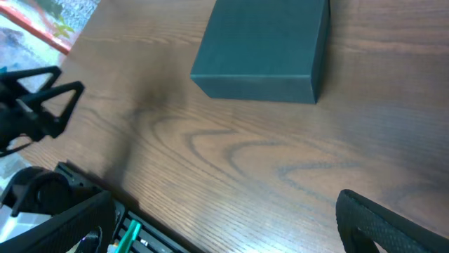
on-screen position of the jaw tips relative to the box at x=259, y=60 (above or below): below
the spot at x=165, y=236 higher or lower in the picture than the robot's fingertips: lower
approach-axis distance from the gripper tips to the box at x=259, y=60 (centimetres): 28.0
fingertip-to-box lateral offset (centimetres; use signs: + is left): -5.4
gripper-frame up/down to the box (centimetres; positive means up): 1.8
